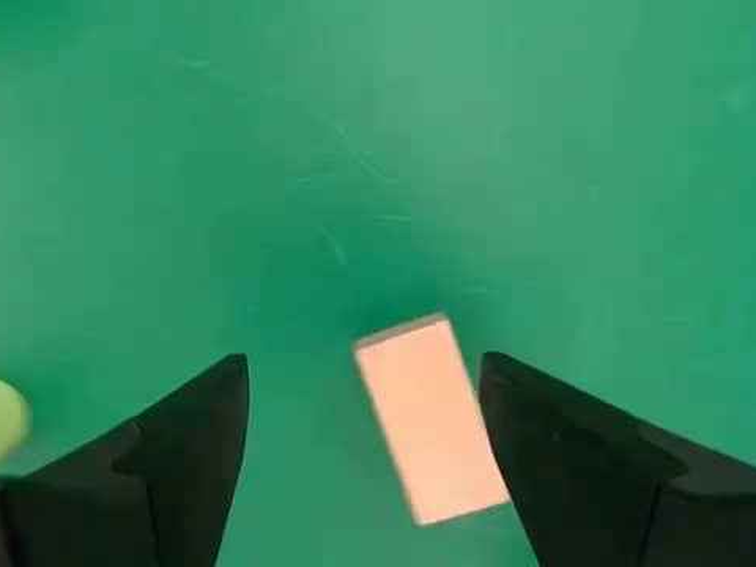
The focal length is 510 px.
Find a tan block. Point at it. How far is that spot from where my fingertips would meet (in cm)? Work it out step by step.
Where the fingertips would meet: pixel (362, 371), depth: about 10.9 cm
Tan block: pixel (429, 416), depth: about 15.9 cm
Ahead = object depth - fingertip depth = 15.9 - 10.9 = 5.0 cm
Right of the fingertips: about 2.6 cm
Down from the fingertips: about 2.3 cm
Distance = sqrt(ahead^2 + right^2 + down^2) = sqrt(5.0^2 + 2.6^2 + 2.3^2) = 6.1 cm
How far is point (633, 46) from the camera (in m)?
0.149
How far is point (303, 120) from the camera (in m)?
0.164
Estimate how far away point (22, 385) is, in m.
0.191
